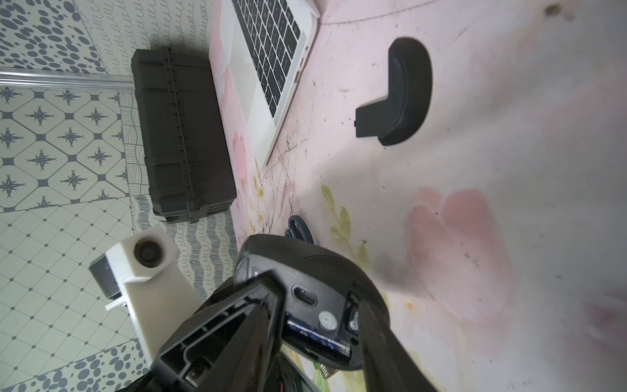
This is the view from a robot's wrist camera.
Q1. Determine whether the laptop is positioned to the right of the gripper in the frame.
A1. nope

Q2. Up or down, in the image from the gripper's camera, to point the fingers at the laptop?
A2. Go up.

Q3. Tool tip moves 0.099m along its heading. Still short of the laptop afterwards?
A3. yep

